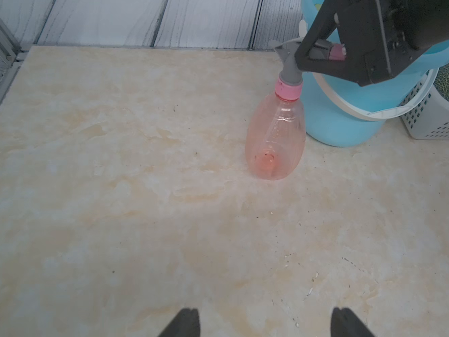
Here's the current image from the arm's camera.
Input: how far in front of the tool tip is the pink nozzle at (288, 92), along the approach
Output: 7.7 inches
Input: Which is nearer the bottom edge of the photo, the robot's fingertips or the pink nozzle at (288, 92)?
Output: the robot's fingertips
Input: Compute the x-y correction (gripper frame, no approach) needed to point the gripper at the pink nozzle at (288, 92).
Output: 1.3 inches right, 2.4 inches up
